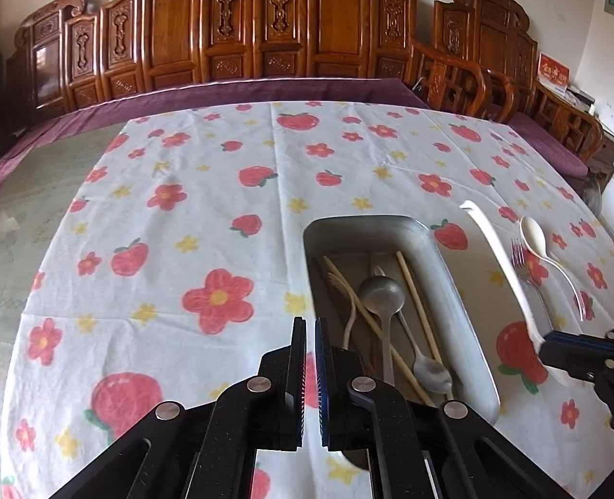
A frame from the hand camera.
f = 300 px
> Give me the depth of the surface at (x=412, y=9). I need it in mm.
Roughly 929 mm.
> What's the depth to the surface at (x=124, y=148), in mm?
Looks like 458 mm.
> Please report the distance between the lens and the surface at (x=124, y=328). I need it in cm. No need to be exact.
It's roughly 24 cm from the lens.
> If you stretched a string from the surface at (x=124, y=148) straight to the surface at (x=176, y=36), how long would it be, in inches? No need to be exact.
About 34 in, straight-line.
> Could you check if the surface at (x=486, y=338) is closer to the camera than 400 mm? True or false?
true
